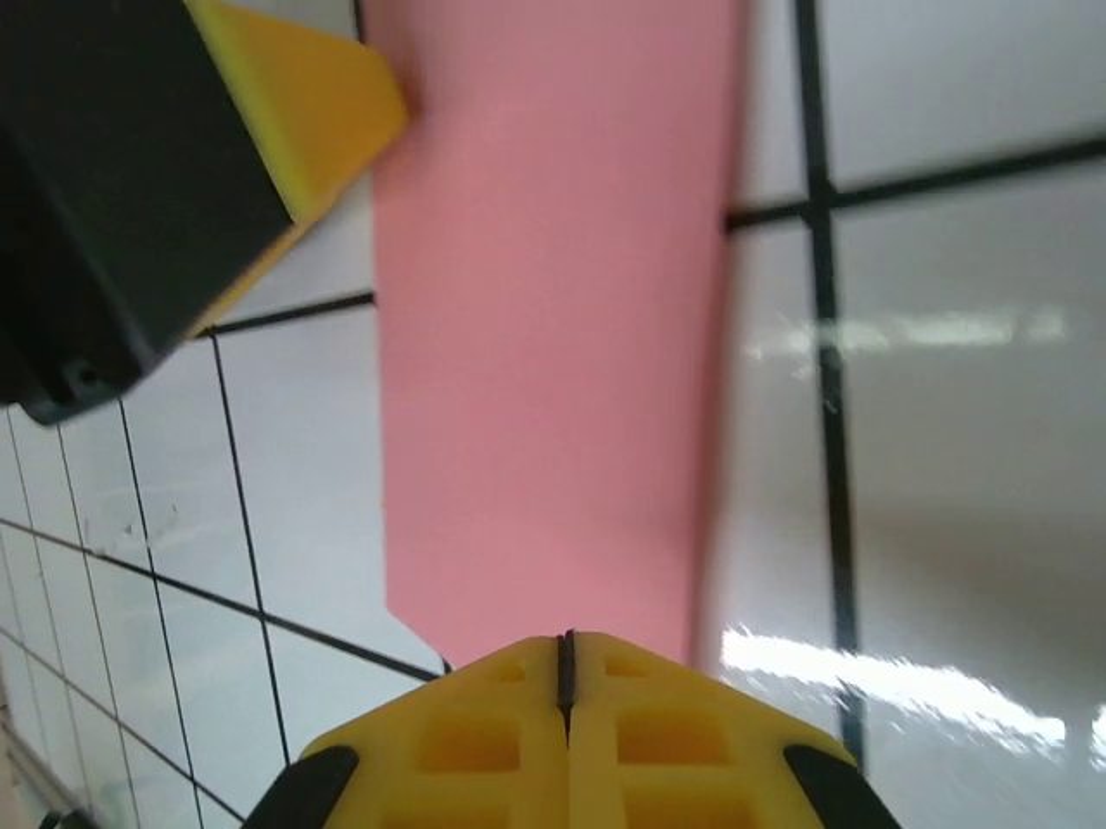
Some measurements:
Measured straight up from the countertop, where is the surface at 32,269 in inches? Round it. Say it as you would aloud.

Three inches.

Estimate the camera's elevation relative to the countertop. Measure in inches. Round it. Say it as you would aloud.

Four inches.

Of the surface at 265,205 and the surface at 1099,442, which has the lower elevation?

The surface at 1099,442.

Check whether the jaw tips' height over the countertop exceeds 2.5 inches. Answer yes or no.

No.

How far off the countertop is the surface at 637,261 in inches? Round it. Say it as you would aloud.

Zero inches.

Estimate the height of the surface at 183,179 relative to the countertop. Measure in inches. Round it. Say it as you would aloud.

Two inches.

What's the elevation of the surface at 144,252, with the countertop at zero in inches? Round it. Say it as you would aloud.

Two inches.

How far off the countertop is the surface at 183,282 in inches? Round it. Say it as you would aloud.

Two inches.

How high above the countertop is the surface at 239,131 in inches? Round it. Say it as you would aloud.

Two inches.

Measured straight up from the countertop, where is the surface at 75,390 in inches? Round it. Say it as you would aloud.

Three inches.

